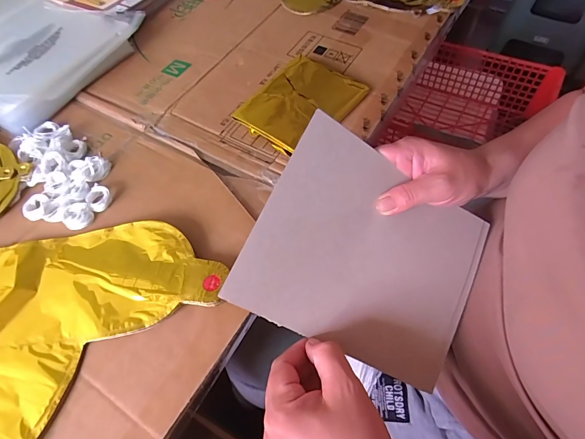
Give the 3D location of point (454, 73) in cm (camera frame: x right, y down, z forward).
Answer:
(46.8, -42.2, 100.5)

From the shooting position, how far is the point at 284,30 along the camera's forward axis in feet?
1.787

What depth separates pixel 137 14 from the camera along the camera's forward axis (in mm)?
526

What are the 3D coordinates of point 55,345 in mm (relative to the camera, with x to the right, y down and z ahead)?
(-205, 109, 301)

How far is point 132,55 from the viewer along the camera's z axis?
52.8 cm

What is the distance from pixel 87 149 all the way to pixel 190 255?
0.726 feet

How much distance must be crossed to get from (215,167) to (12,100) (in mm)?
273

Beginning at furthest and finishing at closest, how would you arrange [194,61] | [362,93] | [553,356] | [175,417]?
[194,61] > [362,93] > [175,417] > [553,356]

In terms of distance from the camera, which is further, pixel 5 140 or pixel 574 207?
pixel 5 140

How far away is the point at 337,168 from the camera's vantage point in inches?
11.51

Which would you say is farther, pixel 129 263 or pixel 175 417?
pixel 129 263

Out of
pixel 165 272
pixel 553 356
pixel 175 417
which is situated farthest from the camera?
pixel 165 272

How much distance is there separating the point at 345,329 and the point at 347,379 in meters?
0.058

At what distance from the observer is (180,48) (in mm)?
536

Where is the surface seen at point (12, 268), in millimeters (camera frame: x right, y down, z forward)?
(-271, 47, 337)

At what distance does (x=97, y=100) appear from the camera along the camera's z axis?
48.0 cm

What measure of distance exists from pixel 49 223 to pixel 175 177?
13.8 cm

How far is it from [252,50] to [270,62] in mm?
46

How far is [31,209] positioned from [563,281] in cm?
47.7

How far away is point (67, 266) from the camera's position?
0.338 meters

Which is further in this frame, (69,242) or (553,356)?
(69,242)

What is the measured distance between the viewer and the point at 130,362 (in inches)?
11.68

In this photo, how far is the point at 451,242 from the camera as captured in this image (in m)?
0.327
